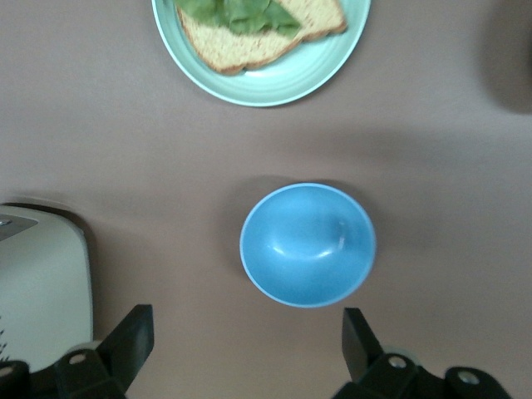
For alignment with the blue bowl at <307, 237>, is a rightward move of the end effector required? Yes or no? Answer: Yes.
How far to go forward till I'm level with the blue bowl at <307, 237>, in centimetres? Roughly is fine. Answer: 20 centimetres.
